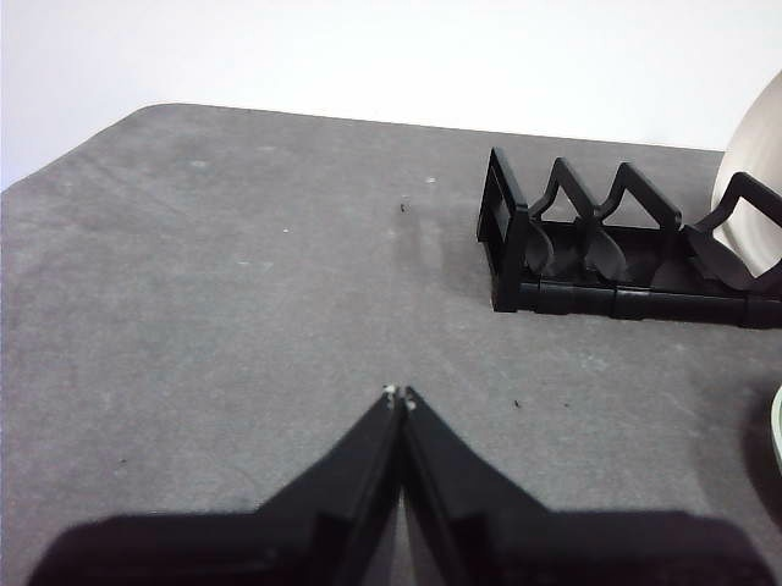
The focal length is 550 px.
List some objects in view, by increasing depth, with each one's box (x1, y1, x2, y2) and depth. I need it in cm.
black dish rack: [478, 148, 782, 328], 44.1 cm
white plate: [711, 72, 782, 276], 45.0 cm

